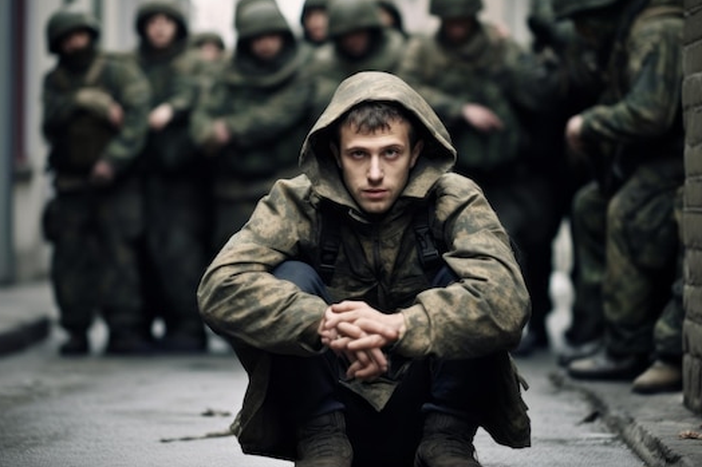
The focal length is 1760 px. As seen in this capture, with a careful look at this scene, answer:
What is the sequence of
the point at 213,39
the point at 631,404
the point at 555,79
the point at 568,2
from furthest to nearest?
the point at 213,39
the point at 555,79
the point at 568,2
the point at 631,404

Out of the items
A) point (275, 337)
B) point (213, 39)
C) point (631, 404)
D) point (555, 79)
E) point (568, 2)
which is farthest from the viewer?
point (213, 39)

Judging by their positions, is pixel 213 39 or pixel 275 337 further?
pixel 213 39

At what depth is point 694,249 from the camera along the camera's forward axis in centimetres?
675

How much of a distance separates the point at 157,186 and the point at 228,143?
730 mm

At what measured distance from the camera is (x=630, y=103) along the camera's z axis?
26.6 ft

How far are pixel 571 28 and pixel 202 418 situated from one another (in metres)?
4.13

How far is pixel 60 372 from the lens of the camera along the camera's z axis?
10.0m

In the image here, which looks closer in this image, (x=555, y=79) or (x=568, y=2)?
(x=568, y=2)

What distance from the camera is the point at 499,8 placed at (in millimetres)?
29664

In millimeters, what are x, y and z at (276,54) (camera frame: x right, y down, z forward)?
(-492, -1189, 11662)

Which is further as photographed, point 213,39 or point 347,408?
point 213,39

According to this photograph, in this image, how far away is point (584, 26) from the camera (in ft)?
28.9

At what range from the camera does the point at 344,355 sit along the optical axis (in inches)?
195

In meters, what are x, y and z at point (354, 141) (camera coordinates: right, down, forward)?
(0.01, -0.28, 5.38)

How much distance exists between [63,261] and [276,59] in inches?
76.8

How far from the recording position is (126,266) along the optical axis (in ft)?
38.6

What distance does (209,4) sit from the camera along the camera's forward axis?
7463cm

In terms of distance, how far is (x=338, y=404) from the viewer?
531 centimetres

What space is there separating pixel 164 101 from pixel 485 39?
7.50ft

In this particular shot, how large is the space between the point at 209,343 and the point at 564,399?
15.4 ft

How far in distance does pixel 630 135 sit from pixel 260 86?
12.9 feet

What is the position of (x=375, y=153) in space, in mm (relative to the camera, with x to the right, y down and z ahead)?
(76, -245, 5368)
